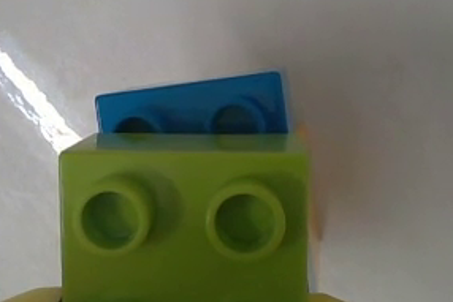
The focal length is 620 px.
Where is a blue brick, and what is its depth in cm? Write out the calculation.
Pixel: (233, 103)
Endpoints: (97, 108), (284, 101)
Apparent size = √((284 − 97)² + (108 − 101)²) = 187 px
Real size ≈ 3.0 cm
Distance from the camera = focal length × real size ÷ apparent size = 620 × 3.0 ÷ 187 = 9.9 cm
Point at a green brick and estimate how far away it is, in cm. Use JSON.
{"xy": [187, 236], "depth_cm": 7.5}
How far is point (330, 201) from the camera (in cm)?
15.5
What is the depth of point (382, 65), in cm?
14.7
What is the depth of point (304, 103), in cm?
15.3
